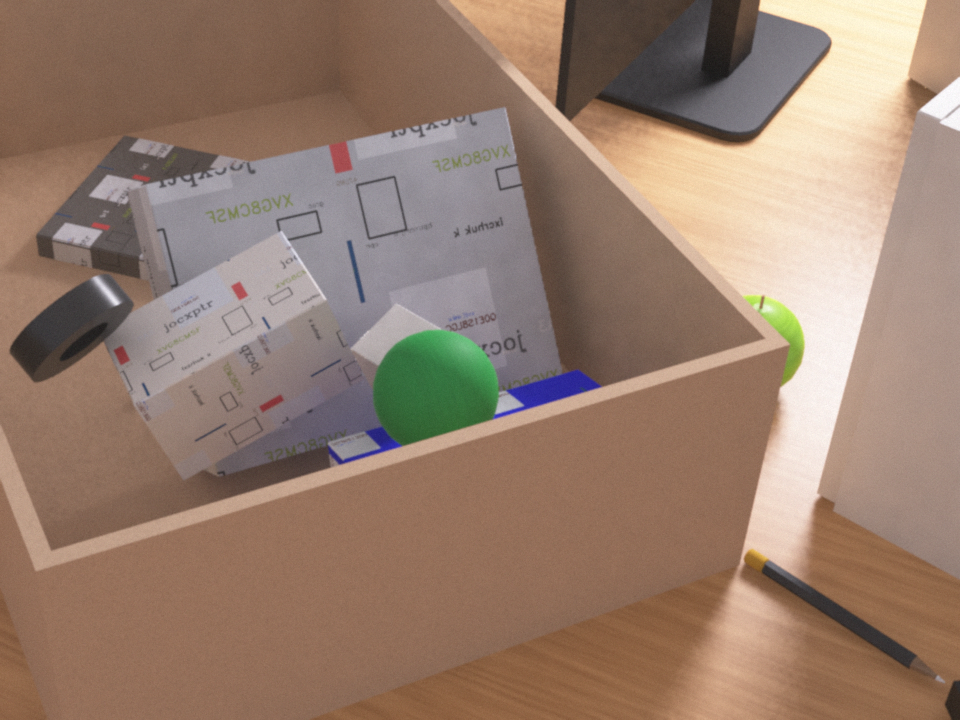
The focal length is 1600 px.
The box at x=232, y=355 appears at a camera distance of 85.5 centimeters.
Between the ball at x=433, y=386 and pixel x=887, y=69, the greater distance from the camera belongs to pixel x=887, y=69.
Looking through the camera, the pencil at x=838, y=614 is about 91.7 centimeters away.
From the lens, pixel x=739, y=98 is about 135.7 centimeters away.
